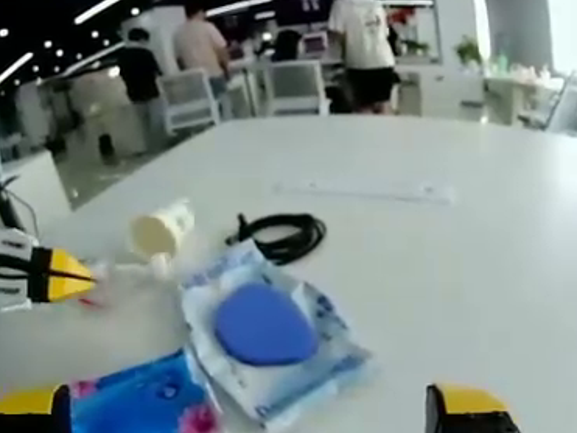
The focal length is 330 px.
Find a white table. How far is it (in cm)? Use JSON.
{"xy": [489, 268], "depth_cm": 29.2}
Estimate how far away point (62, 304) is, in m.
0.380
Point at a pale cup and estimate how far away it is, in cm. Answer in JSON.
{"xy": [159, 228], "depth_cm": 39.4}
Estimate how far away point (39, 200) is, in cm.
171.2
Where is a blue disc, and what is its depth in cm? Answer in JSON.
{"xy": [263, 330], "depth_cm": 28.0}
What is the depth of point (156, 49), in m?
2.876
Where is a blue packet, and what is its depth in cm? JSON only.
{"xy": [139, 416], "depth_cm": 22.1}
